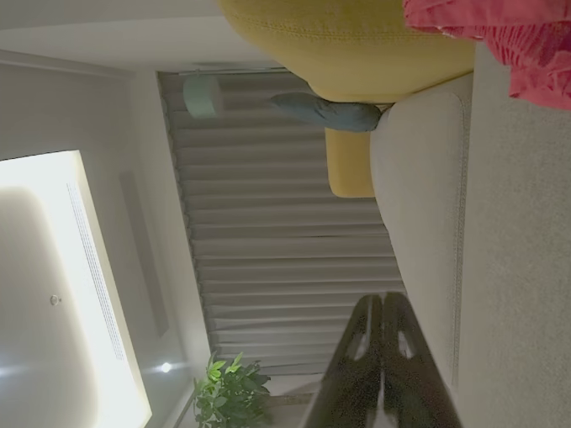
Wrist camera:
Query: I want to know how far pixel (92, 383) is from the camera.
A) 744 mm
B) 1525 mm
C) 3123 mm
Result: C
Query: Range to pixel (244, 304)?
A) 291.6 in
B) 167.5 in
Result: B
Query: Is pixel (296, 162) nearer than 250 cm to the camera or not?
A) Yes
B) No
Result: B
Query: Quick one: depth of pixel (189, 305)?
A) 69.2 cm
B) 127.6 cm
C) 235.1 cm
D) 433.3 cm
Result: D
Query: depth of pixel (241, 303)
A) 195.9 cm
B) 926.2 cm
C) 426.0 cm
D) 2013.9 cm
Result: C
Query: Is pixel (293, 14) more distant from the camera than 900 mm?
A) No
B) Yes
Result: A
